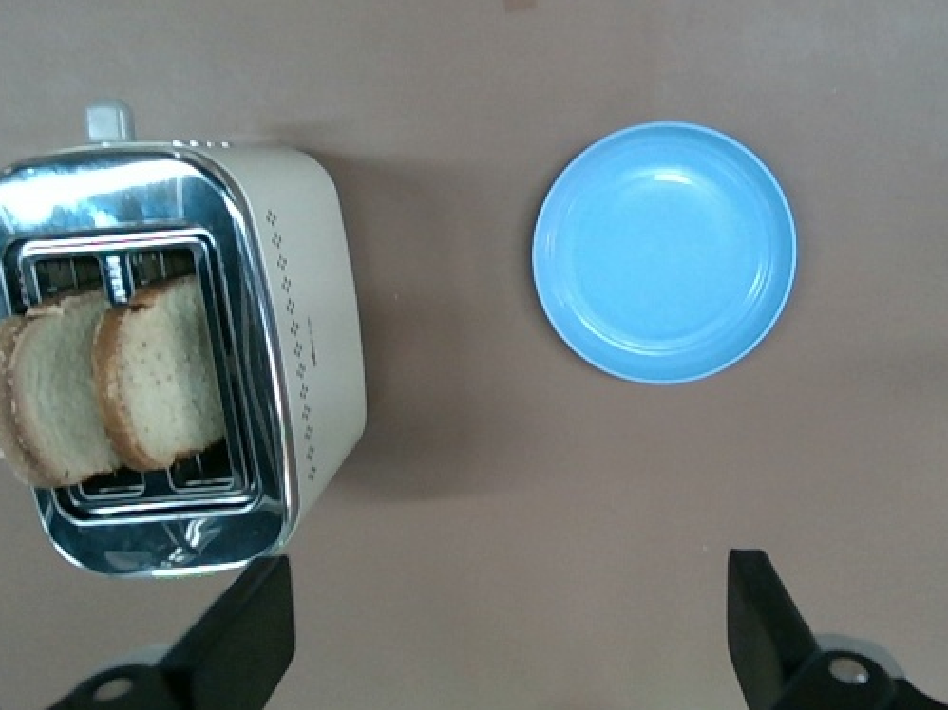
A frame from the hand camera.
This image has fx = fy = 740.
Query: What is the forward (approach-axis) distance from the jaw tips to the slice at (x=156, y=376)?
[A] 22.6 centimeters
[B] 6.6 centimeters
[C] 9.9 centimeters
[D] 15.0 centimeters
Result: A
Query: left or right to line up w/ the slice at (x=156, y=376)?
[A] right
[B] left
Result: B
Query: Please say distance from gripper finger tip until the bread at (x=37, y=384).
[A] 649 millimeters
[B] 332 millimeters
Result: B
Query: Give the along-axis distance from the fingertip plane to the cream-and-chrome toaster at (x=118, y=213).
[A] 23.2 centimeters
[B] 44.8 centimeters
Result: A
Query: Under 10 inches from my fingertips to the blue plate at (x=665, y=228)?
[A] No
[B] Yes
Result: A
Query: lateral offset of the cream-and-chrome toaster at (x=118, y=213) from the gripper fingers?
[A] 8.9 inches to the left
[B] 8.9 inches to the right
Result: A
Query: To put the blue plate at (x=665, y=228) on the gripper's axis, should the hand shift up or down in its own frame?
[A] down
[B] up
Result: B
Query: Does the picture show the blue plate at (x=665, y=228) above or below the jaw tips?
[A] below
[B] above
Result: B
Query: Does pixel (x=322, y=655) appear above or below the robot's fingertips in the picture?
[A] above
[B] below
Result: B
